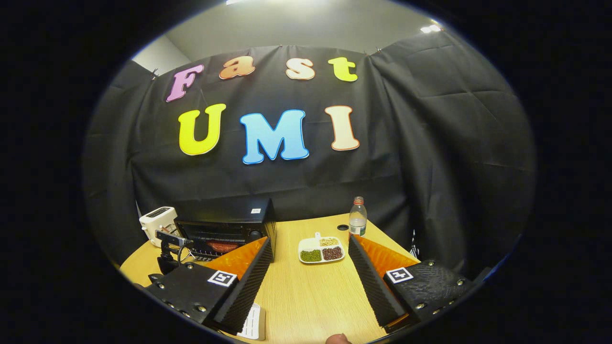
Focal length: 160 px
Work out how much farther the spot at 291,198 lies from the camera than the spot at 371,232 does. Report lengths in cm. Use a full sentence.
Subtracting the depth of the spot at 371,232 from that of the spot at 291,198 gives 19.0 centimeters.

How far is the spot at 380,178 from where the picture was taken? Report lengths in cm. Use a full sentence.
The spot at 380,178 lies at roughly 79.9 centimeters from the camera.

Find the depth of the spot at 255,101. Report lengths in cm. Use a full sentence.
From the viewpoint of this photo, the spot at 255,101 is 68.0 centimeters away.

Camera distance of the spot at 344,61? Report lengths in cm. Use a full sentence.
From the lens, the spot at 344,61 is about 76.7 centimeters away.

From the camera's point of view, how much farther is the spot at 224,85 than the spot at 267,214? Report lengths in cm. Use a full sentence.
Seen from the camera, the spot at 224,85 lies further off than the spot at 267,214 by about 16.0 centimeters.

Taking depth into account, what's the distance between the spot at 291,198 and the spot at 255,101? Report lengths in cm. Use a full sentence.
The spot at 255,101 lies at a distance from the spot at 291,198 of about 60.2 centimeters.

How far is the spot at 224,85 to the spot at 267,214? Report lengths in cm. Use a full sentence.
The distance from the spot at 224,85 to the spot at 267,214 is 82.6 centimeters.

